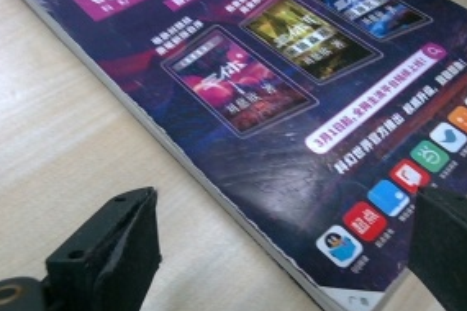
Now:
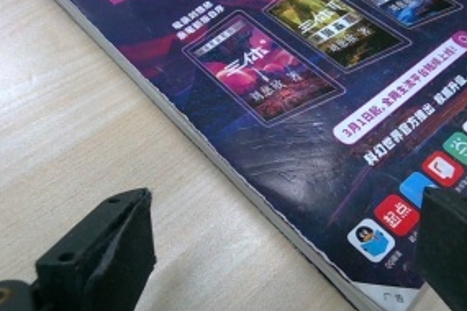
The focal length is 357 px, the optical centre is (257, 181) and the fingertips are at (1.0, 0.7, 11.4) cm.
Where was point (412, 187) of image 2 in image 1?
[380, 194]
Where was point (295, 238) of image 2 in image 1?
[267, 245]
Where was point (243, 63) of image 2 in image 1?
[220, 76]
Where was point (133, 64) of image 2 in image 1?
[113, 79]
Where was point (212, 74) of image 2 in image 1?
[189, 87]
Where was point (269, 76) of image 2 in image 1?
[245, 89]
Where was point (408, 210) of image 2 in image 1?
[376, 216]
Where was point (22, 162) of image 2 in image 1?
[3, 176]
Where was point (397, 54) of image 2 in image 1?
[368, 66]
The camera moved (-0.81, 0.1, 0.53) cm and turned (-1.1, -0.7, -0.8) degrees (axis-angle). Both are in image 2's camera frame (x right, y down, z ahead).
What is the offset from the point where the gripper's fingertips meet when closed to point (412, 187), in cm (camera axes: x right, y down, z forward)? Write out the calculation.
Same point in image 1: (380, 194)
Lens distortion: small
With the camera's turn undone = (380, 194) rotated by (1.1, 0.7, 0.8) degrees = (385, 189)
Disparity in x = 385 - 412 = -27 px
Pixels from centre = 385 - 257 = 128 px
Depth = (focal length * move right - pixels from centre * move ahead) / disparity = (357 * (-0.81) - 128 * 0.53) / (-27) = (-289.17 - 67.84) / (-27) = -357.01 / (-27) = 13.2 cm
Right of the camera = (x - centre x) * depth / focal length = (412 - 257) * 13.2 / 357 = 5.7 cm
Down from the camera = (y - centre y) * depth / focal length = (187 - 181) * 13.2 / 357 = 0.2 cm
From the fingertips = (right, down, depth) - fingertips = (5.7, 0.2, 13.2) - (1.0, 0.7, 11.4) = (4.7, -0.5, 1.8) cm
Would closing now pinch that exact spot? no
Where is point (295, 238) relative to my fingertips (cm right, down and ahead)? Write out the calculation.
Same point in image 1: (267, 245)
Lens distortion: small
With the camera's turn undone = (267, 245) rotated by (1.1, 0.7, 0.8) degrees = (270, 238)
Disparity in x = 270 - 295 = -25 px
Pixels from centre = 270 - 257 = 13 px
Depth = (focal length * move right - pixels from centre * move ahead) / disparity = (357 * (-0.81) - 13 * 0.53) / (-25) = (-289.17 - 6.89) / (-25) = -296.06 / (-25) = 11.8 cm
Right of the camera = (x - centre x) * depth / focal length = (295 - 257) * 11.8 / 357 = 1.3 cm
Down from the camera = (y - centre y) * depth / focal length = (238 - 181) * 11.8 / 357 = 1.9 cm
From the fingertips = (right, down, depth) - fingertips = (1.3, 1.9, 11.8) - (1.0, 0.7, 11.4) = (0.3, 1.2, 0.4) cm
Would closing now pinch that exact spot? maybe
